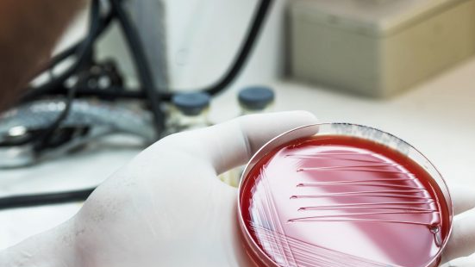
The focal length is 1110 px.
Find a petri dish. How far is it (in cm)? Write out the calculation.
Position in the image: (343, 214)
Edge pixels: (238, 195), (450, 233)
Size in the image = √((450 − 238)² + (233 − 195)²) = 215 px
Actual size ≈ 9.2 cm
Depth = focal length × actual size / size in the image = 1110 × 9.2 / 215 = 47.5 cm
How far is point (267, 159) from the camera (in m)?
0.487
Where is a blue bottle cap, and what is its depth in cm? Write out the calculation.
Position in the image: (191, 102)
Edge pixels: (172, 102), (209, 101)
Size in the image = √((209 − 172)² + (102 − 101)²) = 37 px
Actual size ≈ 2.0 cm
Depth = focal length × actual size / size in the image = 1110 × 2.0 / 37 = 60.0 cm
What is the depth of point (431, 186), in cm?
48.3
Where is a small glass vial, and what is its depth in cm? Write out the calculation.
Position in the image: (249, 107)
Edge pixels: (229, 184), (259, 86)
Size in the image = √((259 − 229)² + (184 − 86)²) = 102 px
Actual size ≈ 5.6 cm
Depth = focal length × actual size / size in the image = 1110 × 5.6 / 102 = 60.9 cm
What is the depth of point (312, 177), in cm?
48.5
